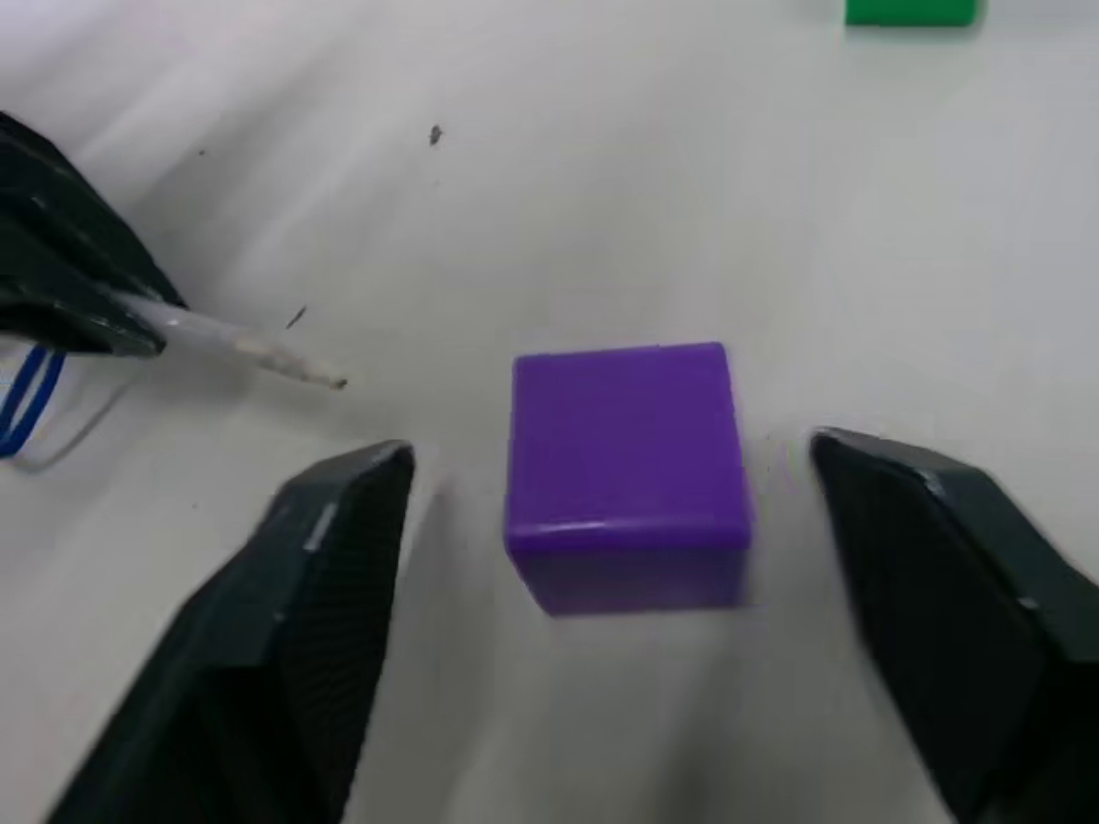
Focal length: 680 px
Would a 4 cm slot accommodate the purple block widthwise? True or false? true
